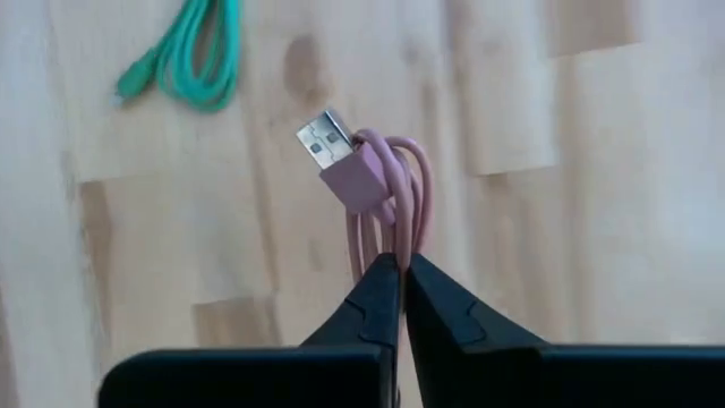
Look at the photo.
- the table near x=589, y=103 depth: 6.5in
